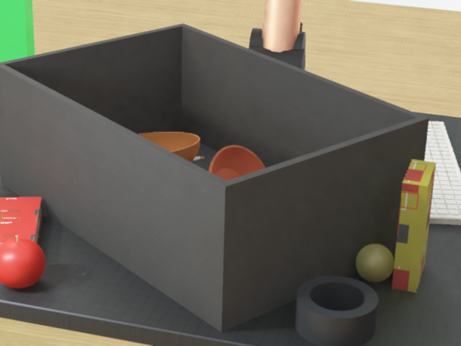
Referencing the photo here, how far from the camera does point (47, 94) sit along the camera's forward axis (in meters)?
1.695

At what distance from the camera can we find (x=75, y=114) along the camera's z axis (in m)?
1.642

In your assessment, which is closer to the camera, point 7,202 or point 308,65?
point 7,202

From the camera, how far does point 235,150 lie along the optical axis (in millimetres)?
1819

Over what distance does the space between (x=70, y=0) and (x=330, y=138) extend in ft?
14.758

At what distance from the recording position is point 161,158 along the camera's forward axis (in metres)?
1.493

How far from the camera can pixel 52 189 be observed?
69.28 inches

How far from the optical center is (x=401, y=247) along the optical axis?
1575mm

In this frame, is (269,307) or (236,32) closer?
(269,307)

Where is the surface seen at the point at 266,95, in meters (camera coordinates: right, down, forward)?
(0.063, -0.135, 1.893)

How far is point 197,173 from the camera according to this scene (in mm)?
1437

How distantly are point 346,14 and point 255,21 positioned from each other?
21.17 inches

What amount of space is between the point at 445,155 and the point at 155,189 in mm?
713

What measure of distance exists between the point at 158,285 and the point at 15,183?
0.408 m

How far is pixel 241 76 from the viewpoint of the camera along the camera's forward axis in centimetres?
193.3

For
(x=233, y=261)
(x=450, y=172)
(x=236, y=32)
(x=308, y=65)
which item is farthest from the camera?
(x=236, y=32)

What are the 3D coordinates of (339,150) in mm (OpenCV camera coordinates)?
(153, -32, 1522)
